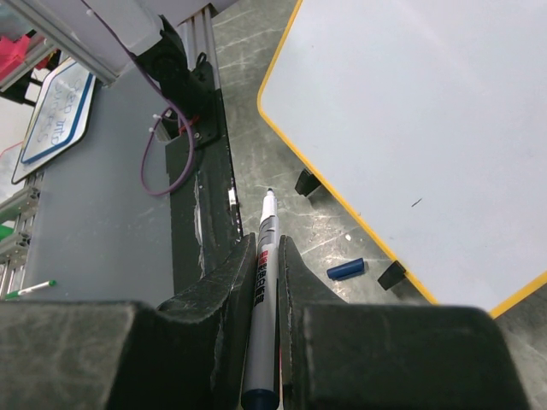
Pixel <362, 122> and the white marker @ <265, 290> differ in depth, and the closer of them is the white marker @ <265, 290>.
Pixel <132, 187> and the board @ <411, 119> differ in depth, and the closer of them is the board @ <411, 119>.
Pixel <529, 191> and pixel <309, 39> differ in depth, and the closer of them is pixel <529, 191>.
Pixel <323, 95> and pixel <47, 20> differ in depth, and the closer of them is pixel <323, 95>.
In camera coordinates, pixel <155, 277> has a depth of 49.1 cm.
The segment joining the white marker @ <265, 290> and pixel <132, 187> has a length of 55.7 cm.
